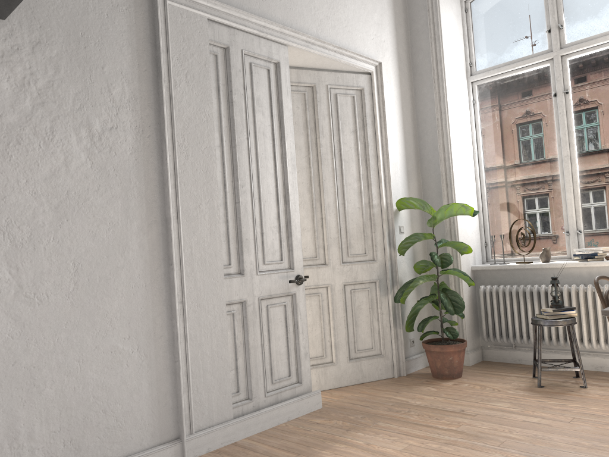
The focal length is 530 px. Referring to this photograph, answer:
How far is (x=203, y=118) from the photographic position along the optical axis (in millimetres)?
3466

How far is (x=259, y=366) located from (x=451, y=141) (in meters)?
2.94

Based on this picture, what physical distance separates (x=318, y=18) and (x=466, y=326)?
3133mm

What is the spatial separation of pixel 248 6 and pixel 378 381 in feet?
10.8

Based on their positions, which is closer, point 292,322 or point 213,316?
point 213,316

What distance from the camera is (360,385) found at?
182 inches

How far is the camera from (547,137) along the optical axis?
5.02 meters

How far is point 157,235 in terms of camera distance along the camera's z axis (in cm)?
315

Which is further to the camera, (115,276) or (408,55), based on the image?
(408,55)

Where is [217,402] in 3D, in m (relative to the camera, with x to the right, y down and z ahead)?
(-0.56, 1.08, 3.37)

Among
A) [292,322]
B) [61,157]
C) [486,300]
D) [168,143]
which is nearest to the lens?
[61,157]

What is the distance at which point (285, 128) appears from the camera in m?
4.04

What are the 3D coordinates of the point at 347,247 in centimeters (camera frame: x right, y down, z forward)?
(39, 13, 472)

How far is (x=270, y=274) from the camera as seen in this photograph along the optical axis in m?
3.82

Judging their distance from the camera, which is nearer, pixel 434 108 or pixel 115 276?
pixel 115 276

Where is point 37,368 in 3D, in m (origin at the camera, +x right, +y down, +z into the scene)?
(-1.32, 0.67, 2.61)

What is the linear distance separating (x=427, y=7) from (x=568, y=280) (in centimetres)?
295

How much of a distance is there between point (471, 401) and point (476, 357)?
128cm

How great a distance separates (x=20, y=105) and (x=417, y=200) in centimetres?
330

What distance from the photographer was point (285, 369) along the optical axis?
3.88 meters

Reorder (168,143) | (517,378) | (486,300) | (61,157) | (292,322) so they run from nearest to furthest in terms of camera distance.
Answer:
(61,157) → (168,143) → (292,322) → (517,378) → (486,300)

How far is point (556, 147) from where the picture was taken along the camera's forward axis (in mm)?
4958

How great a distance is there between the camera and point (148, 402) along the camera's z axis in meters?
3.03
